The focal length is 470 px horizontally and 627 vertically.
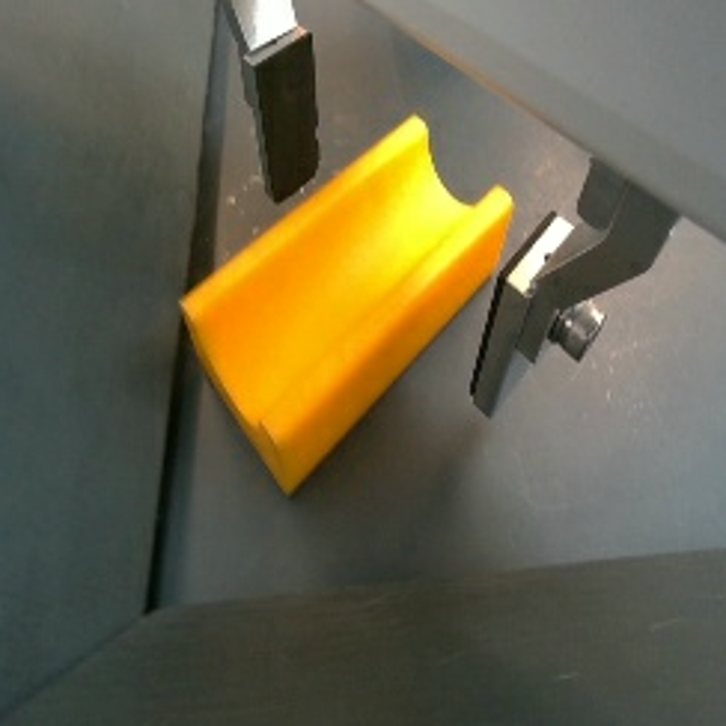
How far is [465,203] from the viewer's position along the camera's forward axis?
0.638 feet

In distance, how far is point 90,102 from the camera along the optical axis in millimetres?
155

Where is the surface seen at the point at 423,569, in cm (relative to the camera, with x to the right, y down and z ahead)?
(1.7, 4.4, 13.2)

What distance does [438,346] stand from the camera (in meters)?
0.164

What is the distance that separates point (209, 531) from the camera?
0.135 m

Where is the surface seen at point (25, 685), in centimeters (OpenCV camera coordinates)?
(-7.0, 5.0, 9.5)

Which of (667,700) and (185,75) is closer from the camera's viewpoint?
(667,700)

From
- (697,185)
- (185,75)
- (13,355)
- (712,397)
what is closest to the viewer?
(697,185)

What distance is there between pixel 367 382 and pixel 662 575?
0.283 ft

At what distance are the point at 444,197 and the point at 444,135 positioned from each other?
2.02 inches

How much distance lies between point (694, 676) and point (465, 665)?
0.142ft

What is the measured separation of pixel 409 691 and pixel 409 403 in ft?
0.249

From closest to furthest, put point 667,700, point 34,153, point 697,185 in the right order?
1. point 697,185
2. point 667,700
3. point 34,153

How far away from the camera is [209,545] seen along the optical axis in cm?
13.4

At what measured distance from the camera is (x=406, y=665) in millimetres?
96

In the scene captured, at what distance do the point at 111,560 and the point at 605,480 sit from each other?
142 mm

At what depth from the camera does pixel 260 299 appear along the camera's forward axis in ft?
0.464

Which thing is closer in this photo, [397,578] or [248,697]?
[248,697]

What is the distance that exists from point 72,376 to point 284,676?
81 millimetres

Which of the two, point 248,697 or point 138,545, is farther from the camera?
point 138,545

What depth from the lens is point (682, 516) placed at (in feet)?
0.460

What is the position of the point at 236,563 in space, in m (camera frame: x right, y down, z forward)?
(-0.036, 0.043, 0.132)

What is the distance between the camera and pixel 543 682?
0.090 metres
